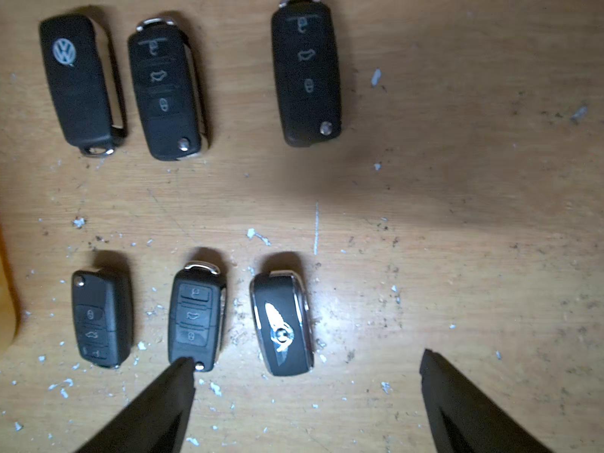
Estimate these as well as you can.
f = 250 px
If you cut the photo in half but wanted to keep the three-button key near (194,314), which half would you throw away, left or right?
right

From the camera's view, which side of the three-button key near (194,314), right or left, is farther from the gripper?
left

